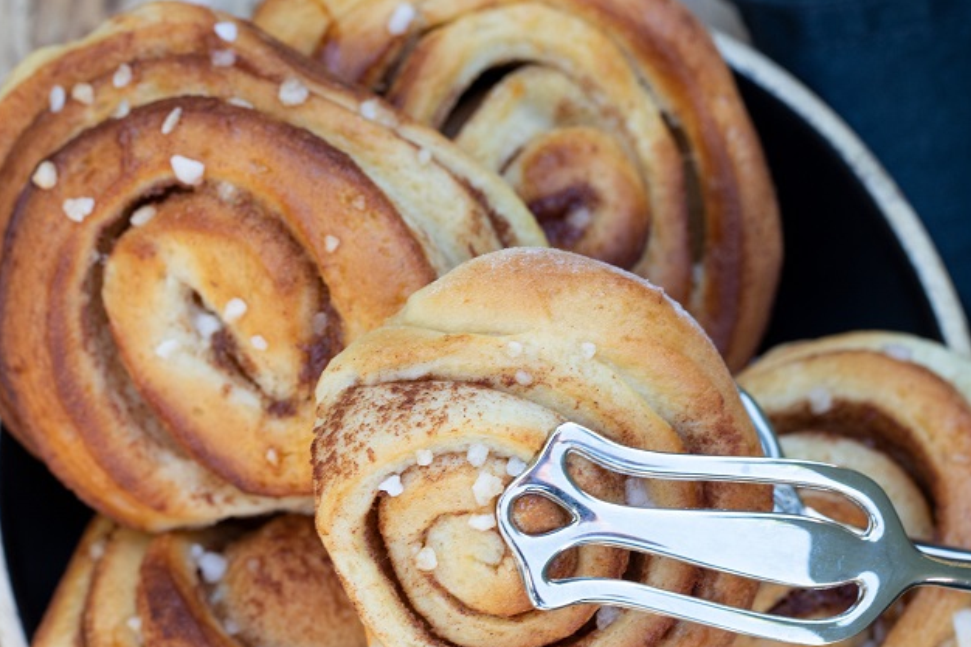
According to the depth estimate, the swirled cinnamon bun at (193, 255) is 16.3 inches from the camera.
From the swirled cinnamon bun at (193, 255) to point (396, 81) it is 2.6 inches.
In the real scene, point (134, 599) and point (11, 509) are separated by 1.4 inches, point to point.
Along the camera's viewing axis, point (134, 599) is 17.0 inches out.
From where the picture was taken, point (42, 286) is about 16.5 inches away.
